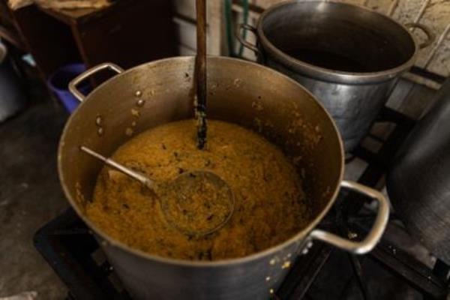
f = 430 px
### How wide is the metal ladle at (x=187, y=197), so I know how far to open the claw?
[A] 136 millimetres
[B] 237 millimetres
[A] 136 millimetres

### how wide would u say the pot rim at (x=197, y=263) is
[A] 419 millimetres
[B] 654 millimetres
[A] 419 millimetres

